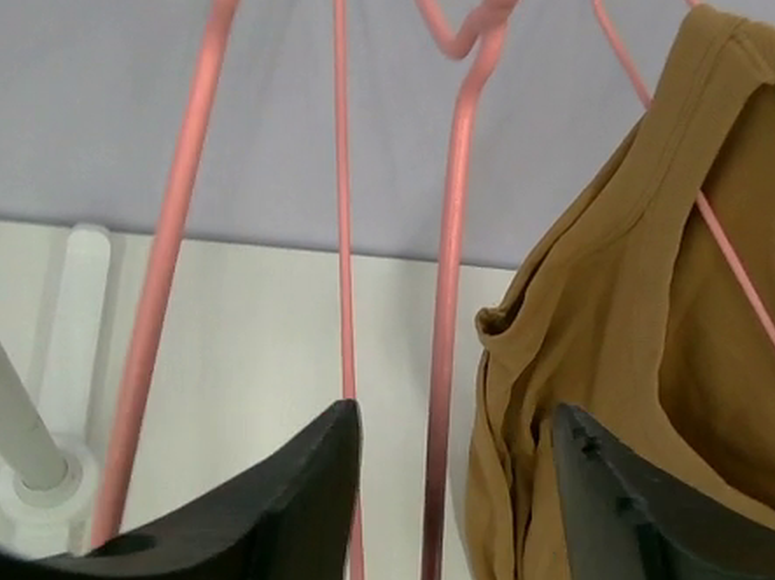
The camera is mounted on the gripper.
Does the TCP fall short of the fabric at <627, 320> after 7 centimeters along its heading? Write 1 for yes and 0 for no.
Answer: 1
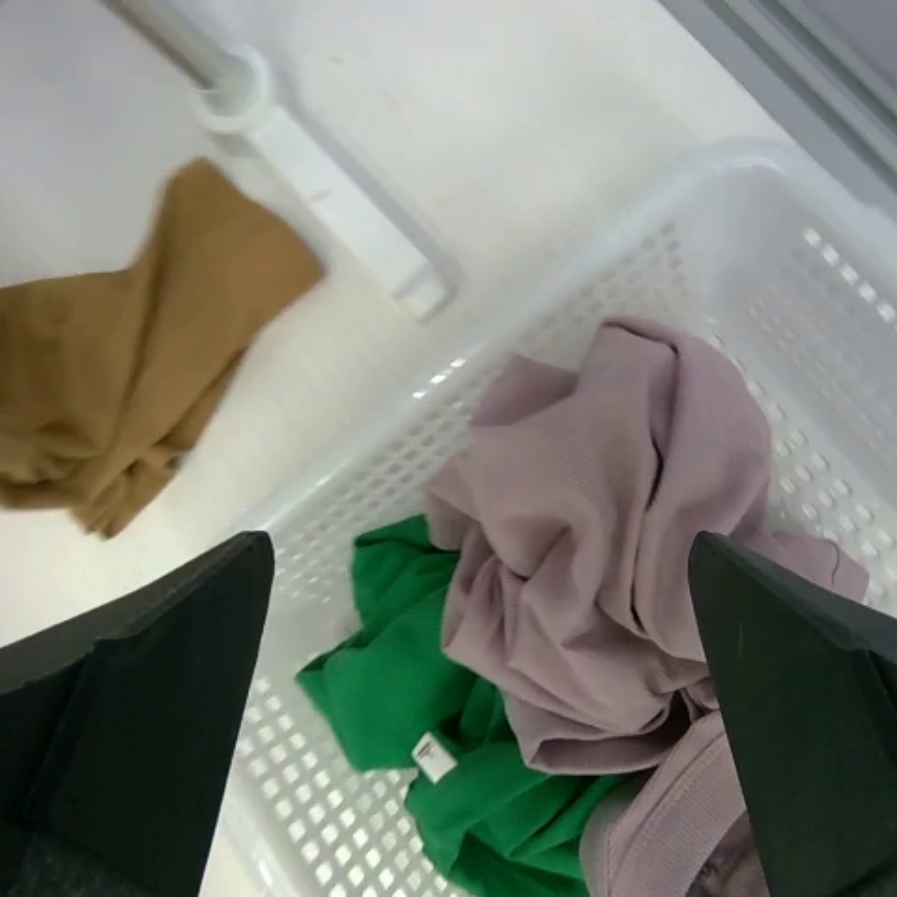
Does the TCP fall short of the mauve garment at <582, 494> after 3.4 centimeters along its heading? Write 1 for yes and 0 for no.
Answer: 1
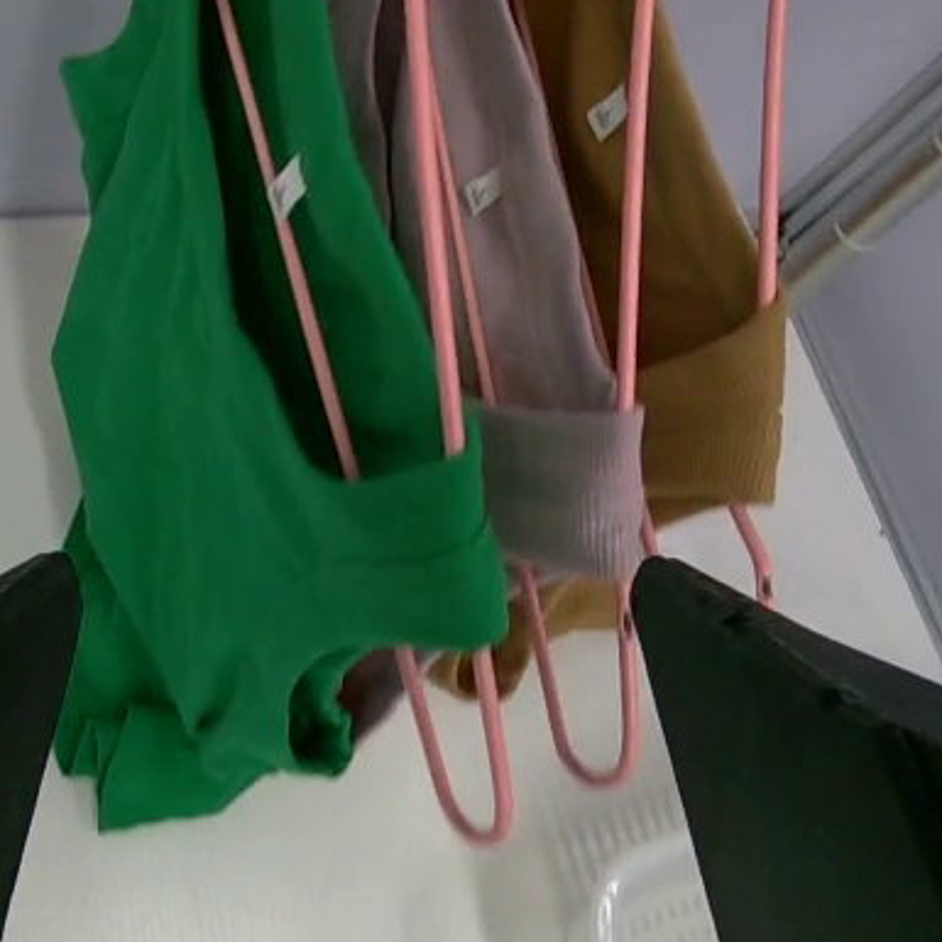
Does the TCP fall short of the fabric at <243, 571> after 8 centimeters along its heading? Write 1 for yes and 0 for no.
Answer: 1
